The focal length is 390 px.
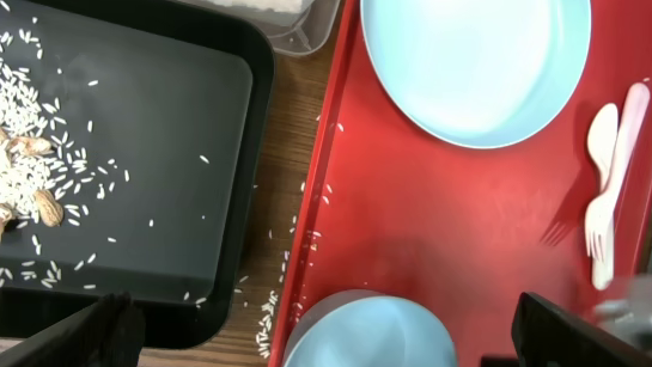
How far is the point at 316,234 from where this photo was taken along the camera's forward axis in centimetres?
27.0

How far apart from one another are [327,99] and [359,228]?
0.306 ft

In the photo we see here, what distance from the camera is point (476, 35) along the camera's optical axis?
28.5cm

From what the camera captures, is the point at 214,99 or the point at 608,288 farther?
the point at 608,288

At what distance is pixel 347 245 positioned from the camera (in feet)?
0.908

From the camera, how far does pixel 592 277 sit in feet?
1.087

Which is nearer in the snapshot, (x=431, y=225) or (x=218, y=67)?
(x=218, y=67)

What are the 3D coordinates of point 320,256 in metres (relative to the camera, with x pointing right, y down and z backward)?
(-0.004, 0.051, -0.272)

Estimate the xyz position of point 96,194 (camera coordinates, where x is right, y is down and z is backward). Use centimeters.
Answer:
(-13.8, 0.6, -23.4)

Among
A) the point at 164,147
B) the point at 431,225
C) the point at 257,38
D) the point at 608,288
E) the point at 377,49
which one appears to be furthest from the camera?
the point at 608,288

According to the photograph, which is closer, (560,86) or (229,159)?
(229,159)

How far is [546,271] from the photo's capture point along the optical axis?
1.056ft

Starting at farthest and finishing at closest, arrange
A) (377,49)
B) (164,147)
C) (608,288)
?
(608,288)
(377,49)
(164,147)

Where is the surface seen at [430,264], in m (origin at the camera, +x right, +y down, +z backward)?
(0.079, 0.062, -0.295)

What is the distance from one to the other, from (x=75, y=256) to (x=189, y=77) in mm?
128

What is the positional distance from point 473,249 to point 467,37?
0.161m

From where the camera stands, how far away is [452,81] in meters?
0.284

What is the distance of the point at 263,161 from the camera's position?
0.259m

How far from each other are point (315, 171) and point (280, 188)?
2.6 centimetres

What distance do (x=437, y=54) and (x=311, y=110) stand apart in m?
0.102

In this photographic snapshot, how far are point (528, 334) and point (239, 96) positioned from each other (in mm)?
212

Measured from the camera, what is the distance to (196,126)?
24.5 centimetres

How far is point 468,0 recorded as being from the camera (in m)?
0.281
